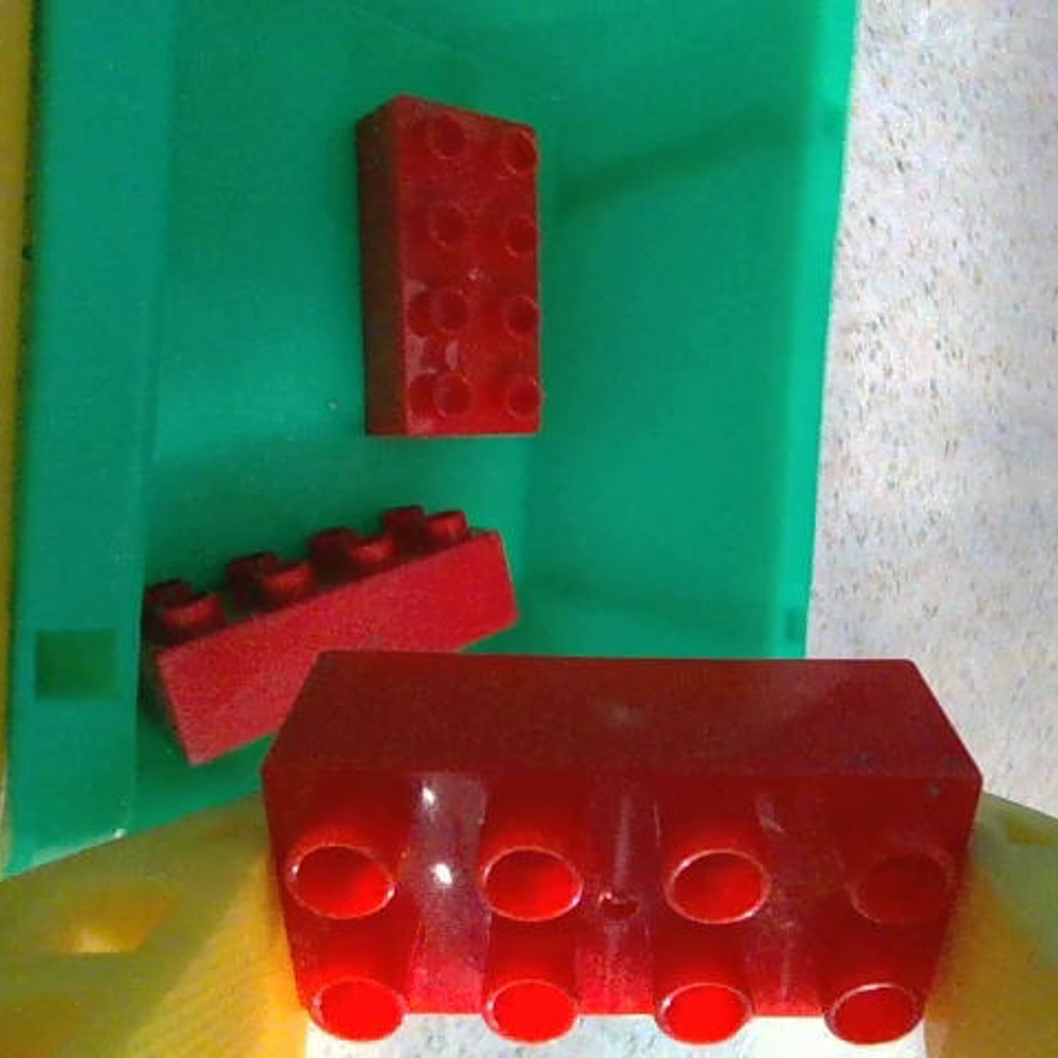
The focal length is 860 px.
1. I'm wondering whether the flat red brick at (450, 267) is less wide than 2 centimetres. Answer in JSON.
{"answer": false}
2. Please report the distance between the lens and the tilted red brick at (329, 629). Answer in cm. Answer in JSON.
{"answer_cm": 14.4}
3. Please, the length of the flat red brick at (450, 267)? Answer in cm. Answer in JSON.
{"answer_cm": 6.3}
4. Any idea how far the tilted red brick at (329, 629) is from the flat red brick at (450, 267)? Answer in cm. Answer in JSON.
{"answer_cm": 7.3}
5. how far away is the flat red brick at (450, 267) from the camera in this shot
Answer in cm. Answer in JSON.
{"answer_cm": 16.7}
